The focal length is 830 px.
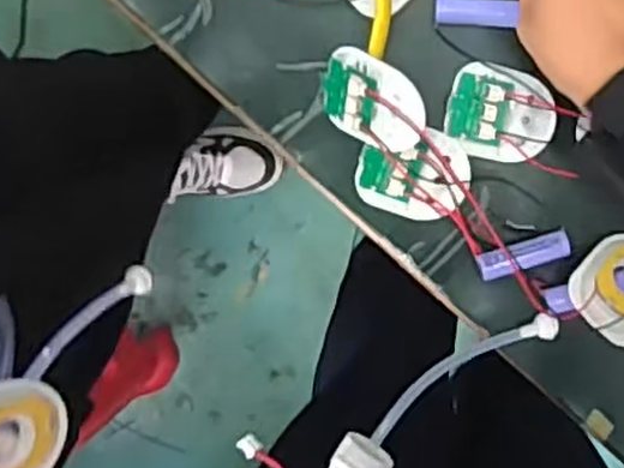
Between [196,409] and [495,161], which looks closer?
[495,161]

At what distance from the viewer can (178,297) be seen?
133.6 centimetres

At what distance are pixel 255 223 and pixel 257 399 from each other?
27.4cm

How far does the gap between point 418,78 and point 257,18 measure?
0.293 feet

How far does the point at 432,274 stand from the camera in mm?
463

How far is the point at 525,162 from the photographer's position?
43.5 centimetres

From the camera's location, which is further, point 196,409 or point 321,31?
point 196,409

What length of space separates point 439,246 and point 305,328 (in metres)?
0.884

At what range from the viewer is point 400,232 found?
45.8 centimetres

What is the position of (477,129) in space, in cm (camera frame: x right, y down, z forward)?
(8.7, -5.5, 43.1)

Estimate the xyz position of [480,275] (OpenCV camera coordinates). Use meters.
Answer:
(0.092, 0.022, 0.450)

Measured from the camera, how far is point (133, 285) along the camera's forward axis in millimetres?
491

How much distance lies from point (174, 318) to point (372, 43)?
985mm

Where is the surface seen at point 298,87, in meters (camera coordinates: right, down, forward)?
(-0.007, -0.078, 0.445)

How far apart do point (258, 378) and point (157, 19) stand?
38.05 inches

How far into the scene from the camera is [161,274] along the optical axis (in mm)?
1323

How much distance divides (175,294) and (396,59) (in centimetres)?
95.2

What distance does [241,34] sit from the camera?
44.3cm

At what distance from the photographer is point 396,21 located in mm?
424

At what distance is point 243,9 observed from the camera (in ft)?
1.441
